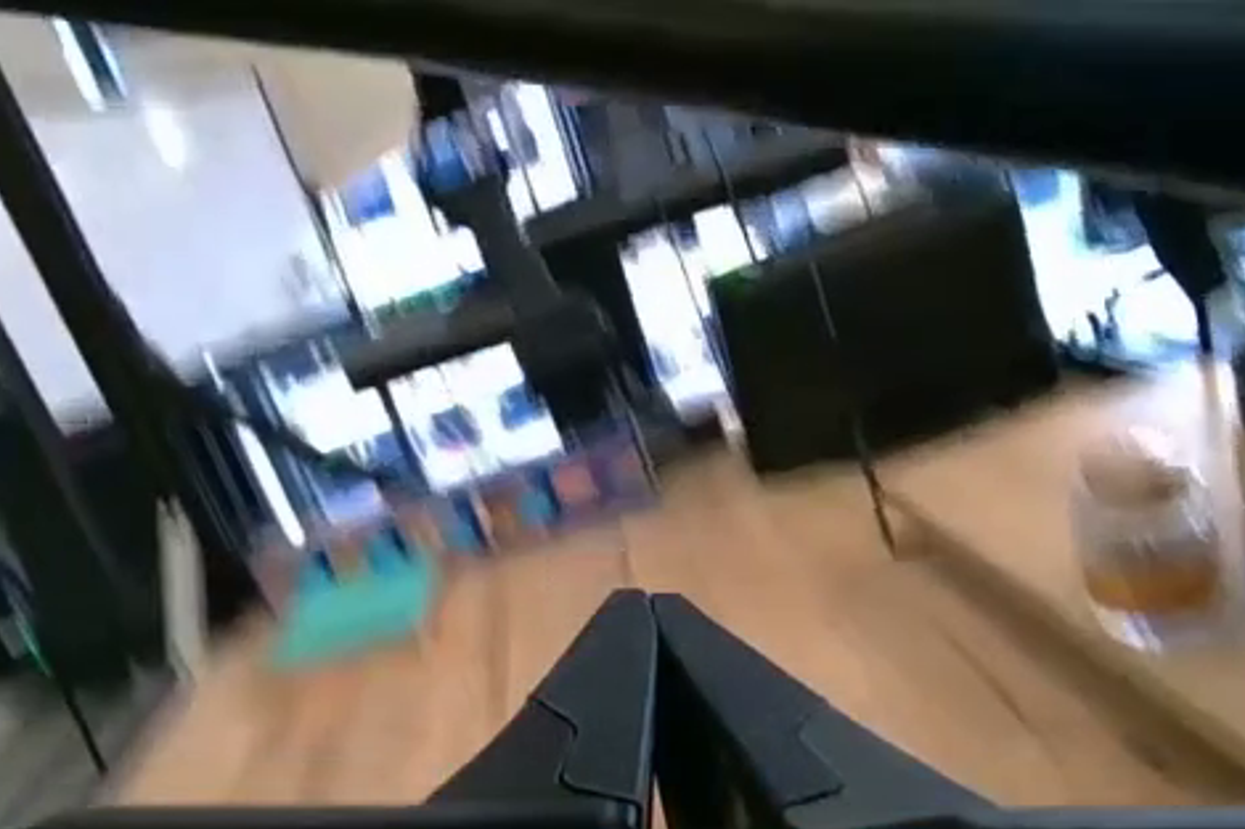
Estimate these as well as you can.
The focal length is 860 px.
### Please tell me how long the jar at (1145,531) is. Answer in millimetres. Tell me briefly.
Somewhere around 72 mm.

